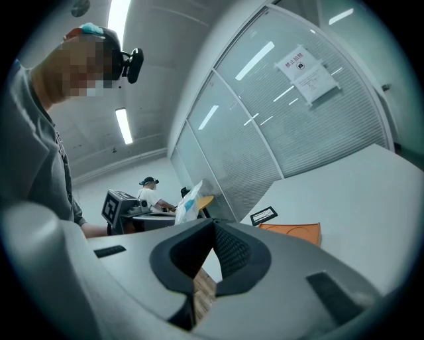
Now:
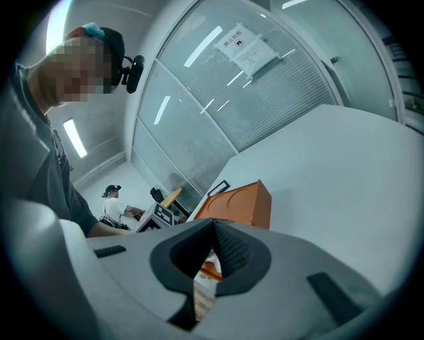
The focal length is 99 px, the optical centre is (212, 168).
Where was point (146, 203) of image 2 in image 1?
[174, 199]
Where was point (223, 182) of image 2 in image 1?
[269, 209]
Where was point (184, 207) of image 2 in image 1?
[210, 215]
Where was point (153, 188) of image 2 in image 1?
[184, 188]
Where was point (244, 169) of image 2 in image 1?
[292, 200]
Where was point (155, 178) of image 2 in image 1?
[189, 179]
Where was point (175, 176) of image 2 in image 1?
[210, 183]
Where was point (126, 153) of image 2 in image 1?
[168, 150]
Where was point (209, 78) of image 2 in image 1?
[267, 96]
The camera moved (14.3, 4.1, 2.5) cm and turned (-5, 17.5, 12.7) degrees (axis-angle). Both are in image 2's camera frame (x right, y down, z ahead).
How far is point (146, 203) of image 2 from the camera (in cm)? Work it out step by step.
Match in image 1: (174, 199)
Lens distortion: too large to triangulate
Depth ≈ 291.1 cm
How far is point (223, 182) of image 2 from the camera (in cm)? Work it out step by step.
Match in image 1: (269, 209)
Lens distortion: too large to triangulate
Depth ≈ 63.9 cm
